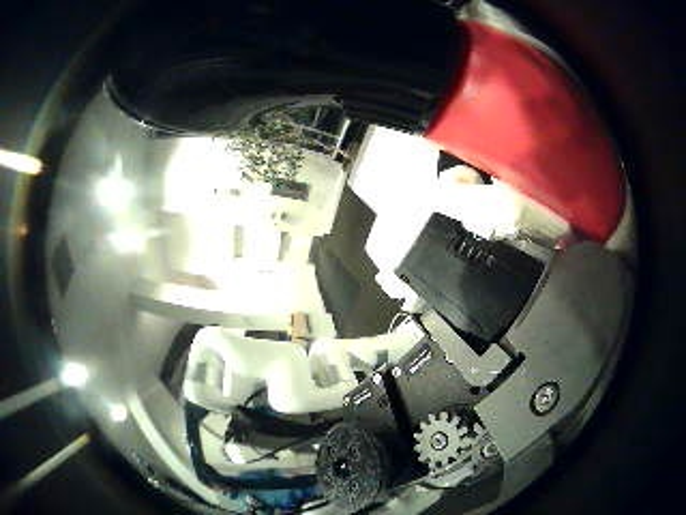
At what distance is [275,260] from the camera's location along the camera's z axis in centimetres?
382.8

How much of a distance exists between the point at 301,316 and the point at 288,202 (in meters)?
2.152

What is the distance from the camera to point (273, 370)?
0.247 m

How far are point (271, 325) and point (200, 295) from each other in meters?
1.603

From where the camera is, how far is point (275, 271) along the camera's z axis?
149.58 inches

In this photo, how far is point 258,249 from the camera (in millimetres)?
3518

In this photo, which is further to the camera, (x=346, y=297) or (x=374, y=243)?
(x=346, y=297)

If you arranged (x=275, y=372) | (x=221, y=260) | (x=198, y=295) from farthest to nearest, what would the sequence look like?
(x=221, y=260) → (x=198, y=295) → (x=275, y=372)

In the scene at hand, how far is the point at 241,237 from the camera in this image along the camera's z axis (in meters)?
3.224

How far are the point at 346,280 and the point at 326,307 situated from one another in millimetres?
954

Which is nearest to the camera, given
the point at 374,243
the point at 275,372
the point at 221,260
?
the point at 275,372

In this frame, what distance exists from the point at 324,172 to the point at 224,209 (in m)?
2.112

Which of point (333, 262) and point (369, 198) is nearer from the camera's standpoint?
point (369, 198)

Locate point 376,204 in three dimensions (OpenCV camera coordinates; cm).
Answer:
(19.6, -27.4, 87.8)

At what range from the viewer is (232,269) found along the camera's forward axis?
3417 millimetres

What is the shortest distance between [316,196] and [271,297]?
2279 mm

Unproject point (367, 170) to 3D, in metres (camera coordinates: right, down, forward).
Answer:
(0.178, -0.562, 1.014)

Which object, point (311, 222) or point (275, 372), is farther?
point (311, 222)

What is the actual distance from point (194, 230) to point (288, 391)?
158.91 inches

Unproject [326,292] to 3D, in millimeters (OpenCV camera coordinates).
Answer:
(-300, 819, 3314)

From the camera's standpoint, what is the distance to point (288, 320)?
289.2cm

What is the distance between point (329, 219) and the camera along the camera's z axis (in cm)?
350.8

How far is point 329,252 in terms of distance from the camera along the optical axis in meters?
3.496
